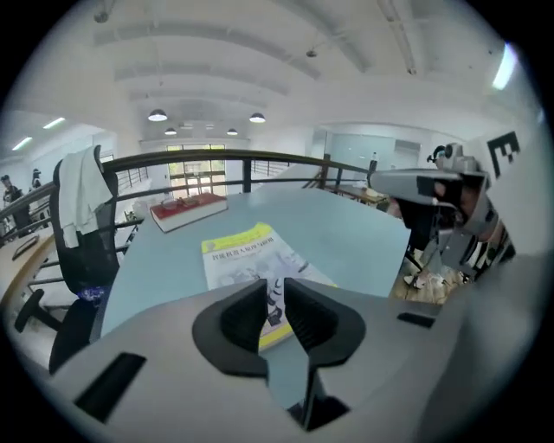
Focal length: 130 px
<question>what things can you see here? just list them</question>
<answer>table, books, chair, white cloth, railing, hanging lamps, gripper</answer>
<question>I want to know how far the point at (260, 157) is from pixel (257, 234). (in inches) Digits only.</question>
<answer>31.0</answer>
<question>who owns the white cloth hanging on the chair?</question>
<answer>can't tell from the photo</answer>
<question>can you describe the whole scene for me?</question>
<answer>it's a bright indoor space with a white ceiling and hanging lamps, seen through a wide round lens. a dark gripper points at a pale blue-green table with reading material on it, and there's a dark railing behind. a chair with a white cloth over it is on the left, and some robotic-looking equipment is on the right.</answer>
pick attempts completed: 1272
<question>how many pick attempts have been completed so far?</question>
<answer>1272 pick attempts</answer>
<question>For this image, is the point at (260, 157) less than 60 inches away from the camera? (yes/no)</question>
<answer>Yes.</answer>
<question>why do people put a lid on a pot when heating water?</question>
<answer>it traps the heat so the water boils faster.</answer>
